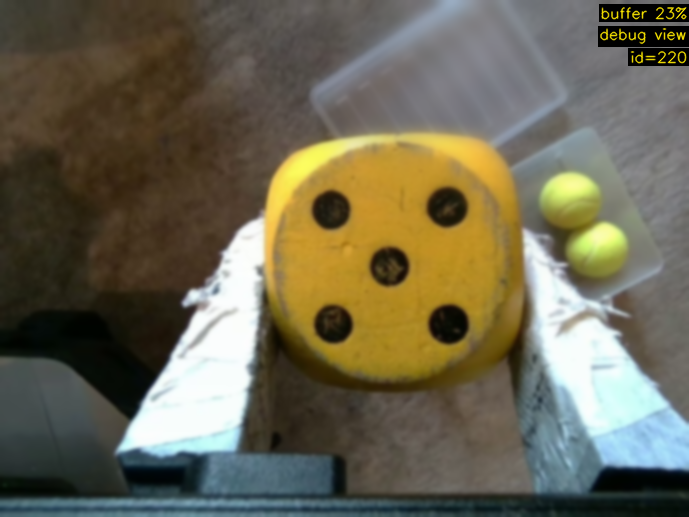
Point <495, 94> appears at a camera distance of 57.1 cm.
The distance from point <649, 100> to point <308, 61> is 43.2 cm.
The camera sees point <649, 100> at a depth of 57.5 cm.
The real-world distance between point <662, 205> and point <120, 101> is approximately 69.8 cm.
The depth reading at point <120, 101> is 58.8 cm.
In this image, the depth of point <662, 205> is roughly 57.7 cm.
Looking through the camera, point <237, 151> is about 58.5 cm away.
